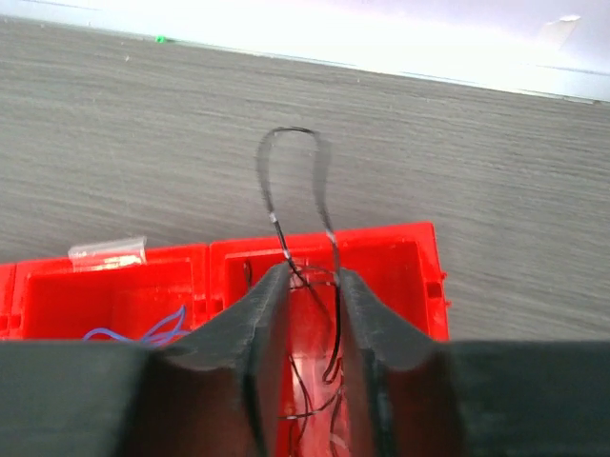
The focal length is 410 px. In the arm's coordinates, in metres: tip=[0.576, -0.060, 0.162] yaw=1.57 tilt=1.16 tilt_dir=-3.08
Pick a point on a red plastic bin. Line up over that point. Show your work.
Red plastic bin: pixel (70, 302)
Where the gripper would land: (345, 309)
Offset right in the image ≈ -0.171 m
Offset up in the image ≈ 0.001 m
Image right, in the arm's axes = (cos(yaw), sin(yaw)) = (cos(1.57), sin(1.57)) = (0.001, 1.000)
Image up, in the arm's axes = (-sin(yaw), cos(yaw)) = (-1.000, 0.001)
Move = offset right × image right + offset up × image up = -0.171 × (0.001, 1.000) + 0.001 × (-1.000, 0.001) = (-0.001, -0.171) m
New position = tip + move = (0.576, -0.060) + (-0.001, -0.171) = (0.575, -0.231) m
Length of the move = √((-0.001)² + (-0.171)²) = 0.171 m
Lined up already (within 0.02 m)? 0.171 ≥ 0.02, so no
